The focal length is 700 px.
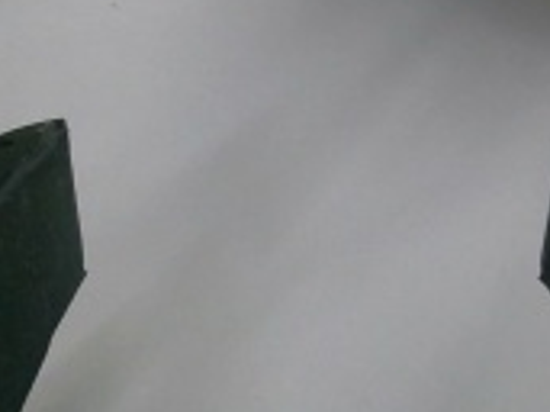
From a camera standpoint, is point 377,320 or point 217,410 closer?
point 217,410

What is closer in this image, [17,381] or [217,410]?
[17,381]

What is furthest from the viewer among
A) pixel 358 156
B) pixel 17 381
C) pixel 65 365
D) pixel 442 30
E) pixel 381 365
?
pixel 442 30

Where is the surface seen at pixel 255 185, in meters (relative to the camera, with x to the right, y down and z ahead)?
(-0.005, -0.005, 0.173)

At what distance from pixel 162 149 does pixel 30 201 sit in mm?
80

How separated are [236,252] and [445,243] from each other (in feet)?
0.188

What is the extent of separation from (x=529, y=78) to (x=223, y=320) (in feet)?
0.435

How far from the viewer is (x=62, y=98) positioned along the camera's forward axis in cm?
16.6

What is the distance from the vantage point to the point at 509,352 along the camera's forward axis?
0.175 meters

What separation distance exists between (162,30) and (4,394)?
4.85 inches

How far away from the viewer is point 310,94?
7.52 inches

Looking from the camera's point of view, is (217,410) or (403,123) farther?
(403,123)

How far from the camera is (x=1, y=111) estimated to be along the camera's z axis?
160 millimetres

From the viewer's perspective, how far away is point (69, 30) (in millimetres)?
175

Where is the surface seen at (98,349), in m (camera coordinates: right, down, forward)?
(-0.036, 0.029, 0.144)

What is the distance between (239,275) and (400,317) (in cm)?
4.1

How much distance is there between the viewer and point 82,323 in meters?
0.145

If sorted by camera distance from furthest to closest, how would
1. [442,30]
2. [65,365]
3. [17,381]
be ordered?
[442,30] → [65,365] → [17,381]

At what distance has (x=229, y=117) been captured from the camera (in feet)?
0.588

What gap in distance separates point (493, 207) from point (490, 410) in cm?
5.6

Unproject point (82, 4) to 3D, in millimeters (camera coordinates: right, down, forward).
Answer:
(-50, -52, 180)

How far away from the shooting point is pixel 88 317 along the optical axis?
0.479 feet

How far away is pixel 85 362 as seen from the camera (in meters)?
0.142
